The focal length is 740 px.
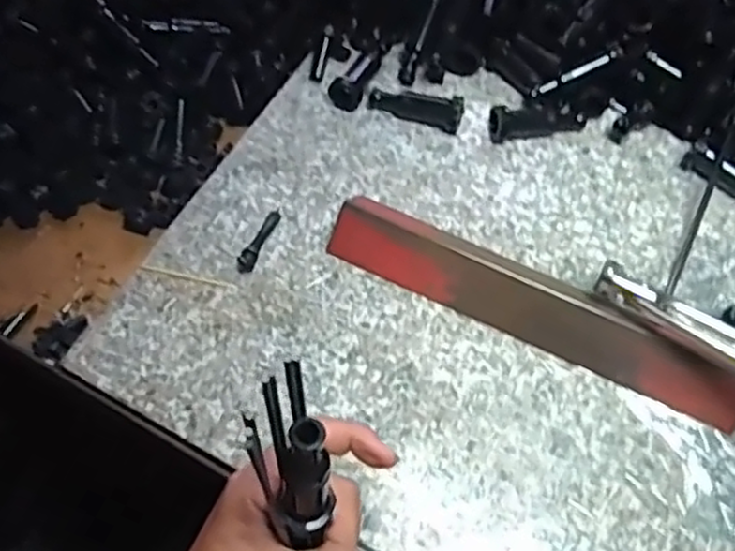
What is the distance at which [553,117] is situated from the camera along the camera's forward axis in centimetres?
52.4

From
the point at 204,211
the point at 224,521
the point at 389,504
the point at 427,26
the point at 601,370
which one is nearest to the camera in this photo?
the point at 224,521

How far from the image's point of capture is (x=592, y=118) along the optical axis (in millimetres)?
544

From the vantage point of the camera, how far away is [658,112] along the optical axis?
0.548 m

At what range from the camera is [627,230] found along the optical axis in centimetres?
49.7

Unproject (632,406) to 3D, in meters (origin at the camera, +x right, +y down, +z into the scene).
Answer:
(0.155, 0.077, 0.436)

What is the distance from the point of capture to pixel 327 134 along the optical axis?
529 mm

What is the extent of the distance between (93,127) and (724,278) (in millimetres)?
446

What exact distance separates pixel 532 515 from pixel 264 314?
0.639ft

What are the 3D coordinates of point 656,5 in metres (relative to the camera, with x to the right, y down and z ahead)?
(0.203, -0.190, 0.523)

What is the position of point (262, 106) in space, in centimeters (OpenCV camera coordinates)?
(-7.7, -12.4, 54.2)

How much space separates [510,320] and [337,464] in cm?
13.6

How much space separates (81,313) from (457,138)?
284 mm

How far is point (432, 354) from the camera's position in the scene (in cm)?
44.7

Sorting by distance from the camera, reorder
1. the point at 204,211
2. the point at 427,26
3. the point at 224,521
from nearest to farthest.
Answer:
1. the point at 224,521
2. the point at 204,211
3. the point at 427,26

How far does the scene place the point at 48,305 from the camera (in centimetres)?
48.6

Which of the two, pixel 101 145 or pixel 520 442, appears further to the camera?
pixel 101 145

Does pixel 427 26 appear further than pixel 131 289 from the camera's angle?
Yes

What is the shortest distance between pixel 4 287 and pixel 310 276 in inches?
8.17

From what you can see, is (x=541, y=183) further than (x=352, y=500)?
Yes

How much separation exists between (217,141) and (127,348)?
184 millimetres

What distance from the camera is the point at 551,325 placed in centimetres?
44.6

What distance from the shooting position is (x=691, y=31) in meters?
0.524
